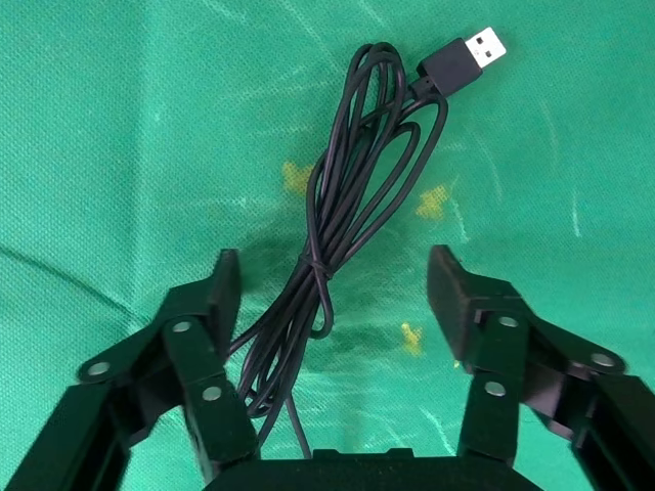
- the surface at 194,135/the surface at 561,218 farther from lens: The surface at 561,218.
- estimated depth of the surface at 113,314: 160 millimeters.
- the surface at 125,77 ↔ the USB plug at 464,56 distance: 120 millimeters.
- larger camera distance the USB plug at 464,56 or the surface at 592,418: The USB plug at 464,56.
- sensor-to-surface at 430,143 distance: 169 millimeters.
- which farther the surface at 125,77 or the surface at 418,393: The surface at 418,393.
